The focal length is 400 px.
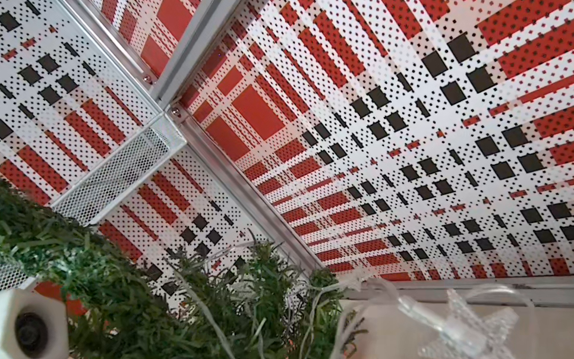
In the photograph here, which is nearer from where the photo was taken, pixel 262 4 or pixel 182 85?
pixel 262 4

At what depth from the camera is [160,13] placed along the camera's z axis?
588mm

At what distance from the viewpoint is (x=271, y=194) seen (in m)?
0.735

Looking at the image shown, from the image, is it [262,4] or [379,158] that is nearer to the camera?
[262,4]

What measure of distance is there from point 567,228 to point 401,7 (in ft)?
0.949

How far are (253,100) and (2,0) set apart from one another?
1.277 ft

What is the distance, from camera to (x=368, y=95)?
46.4cm

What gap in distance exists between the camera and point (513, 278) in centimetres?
50.3

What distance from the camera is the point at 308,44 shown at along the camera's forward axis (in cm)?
46.8

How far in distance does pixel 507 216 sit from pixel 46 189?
0.636 metres

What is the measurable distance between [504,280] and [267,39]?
1.377ft

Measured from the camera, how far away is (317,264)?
800 mm

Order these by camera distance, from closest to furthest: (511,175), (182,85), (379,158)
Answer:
(511,175)
(379,158)
(182,85)

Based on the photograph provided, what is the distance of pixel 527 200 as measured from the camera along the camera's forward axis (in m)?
0.427

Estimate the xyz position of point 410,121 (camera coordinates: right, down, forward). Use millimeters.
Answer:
(143, -60, 452)

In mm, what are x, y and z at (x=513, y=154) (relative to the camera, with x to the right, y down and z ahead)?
(237, -24, 401)

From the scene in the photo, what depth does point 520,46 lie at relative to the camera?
1.100 ft

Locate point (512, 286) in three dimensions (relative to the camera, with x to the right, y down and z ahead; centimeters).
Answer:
(29.2, 12.8, 47.7)

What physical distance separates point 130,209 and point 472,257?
0.532 meters

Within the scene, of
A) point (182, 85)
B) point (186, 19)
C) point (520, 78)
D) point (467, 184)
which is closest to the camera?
point (520, 78)

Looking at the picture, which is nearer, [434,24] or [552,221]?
[434,24]

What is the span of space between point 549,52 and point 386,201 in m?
0.284

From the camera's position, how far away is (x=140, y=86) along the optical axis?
2.282ft
